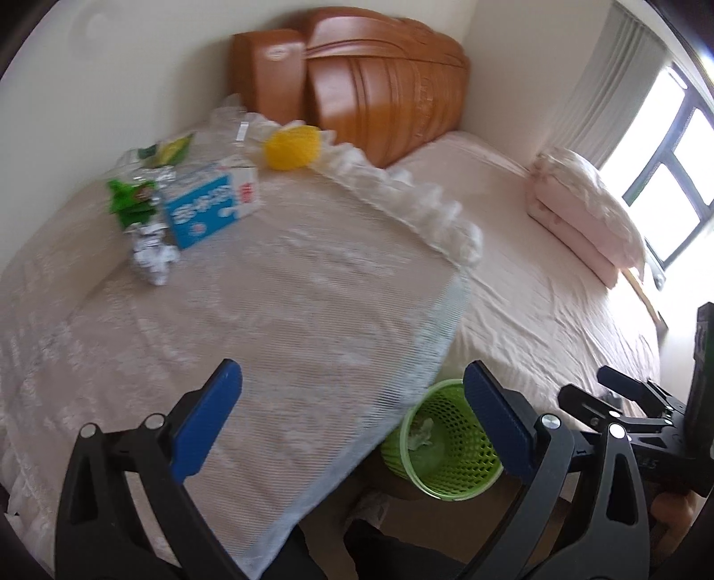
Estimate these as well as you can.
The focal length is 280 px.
lens-to-surface at (236, 435) distance = 7.0 inches
nearer of the surface at (170, 309) and the surface at (297, 469) = The surface at (297, 469)
the surface at (126, 362)–the surface at (297, 469) distance = 7.2 inches
the surface at (122, 370) distance to camera = 7.0 inches
